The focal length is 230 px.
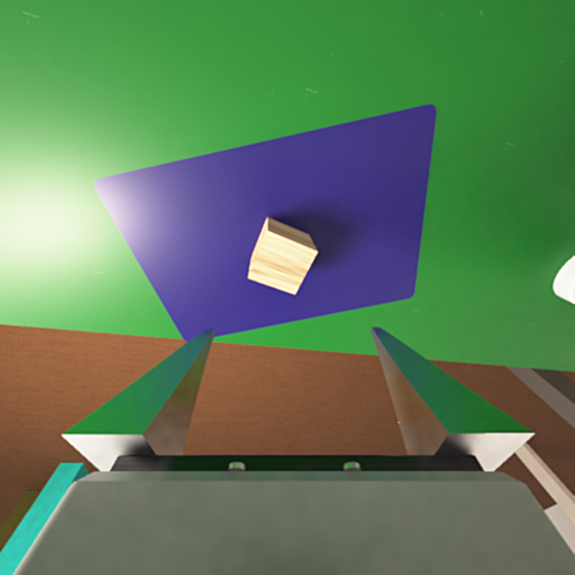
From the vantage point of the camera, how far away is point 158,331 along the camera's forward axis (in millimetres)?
308

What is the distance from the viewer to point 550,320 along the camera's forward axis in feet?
1.165

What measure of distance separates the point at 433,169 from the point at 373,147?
0.070 m

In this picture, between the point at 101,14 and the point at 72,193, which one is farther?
the point at 72,193

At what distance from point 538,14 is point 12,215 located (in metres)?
0.492

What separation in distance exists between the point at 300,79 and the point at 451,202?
197 millimetres

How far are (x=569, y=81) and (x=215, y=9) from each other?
0.307 metres

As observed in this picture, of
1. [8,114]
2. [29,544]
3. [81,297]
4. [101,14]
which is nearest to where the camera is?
[101,14]

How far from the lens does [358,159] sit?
0.219 m

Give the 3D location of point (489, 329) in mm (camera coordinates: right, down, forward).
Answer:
(316, 65, 354)

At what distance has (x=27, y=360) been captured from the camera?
44.77 inches

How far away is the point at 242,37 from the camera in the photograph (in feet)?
0.566

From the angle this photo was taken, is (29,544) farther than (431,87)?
Yes

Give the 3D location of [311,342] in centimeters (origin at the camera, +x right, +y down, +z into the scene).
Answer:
(3.6, 8.3, 34.0)

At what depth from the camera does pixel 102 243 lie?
0.243 metres

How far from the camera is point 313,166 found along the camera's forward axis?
0.220 m

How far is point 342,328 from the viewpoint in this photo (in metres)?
0.330
